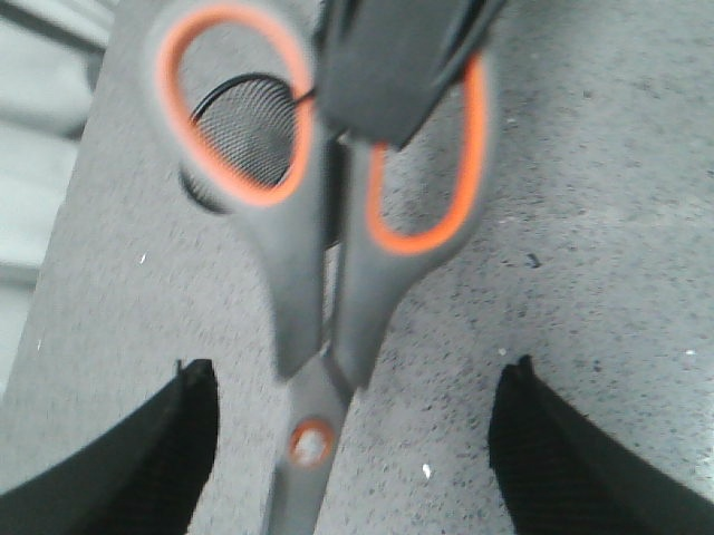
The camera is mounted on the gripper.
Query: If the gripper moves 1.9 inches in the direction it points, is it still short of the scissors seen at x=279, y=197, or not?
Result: nope
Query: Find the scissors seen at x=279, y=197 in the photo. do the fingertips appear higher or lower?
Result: lower
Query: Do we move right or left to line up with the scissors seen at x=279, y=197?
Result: left
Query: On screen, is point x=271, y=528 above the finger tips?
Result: nope
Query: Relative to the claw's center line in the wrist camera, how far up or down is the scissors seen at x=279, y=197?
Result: 1.5 inches up
